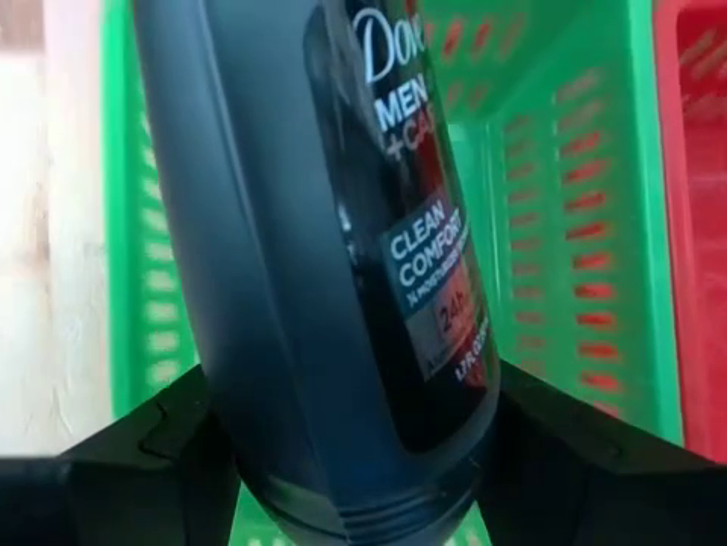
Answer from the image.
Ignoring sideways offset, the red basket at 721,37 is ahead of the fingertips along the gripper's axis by 1.1 inches.
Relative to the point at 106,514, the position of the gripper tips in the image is higher.
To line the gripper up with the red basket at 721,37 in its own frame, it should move 3.4 inches right and 2.7 inches up.
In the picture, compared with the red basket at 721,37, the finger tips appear lower.
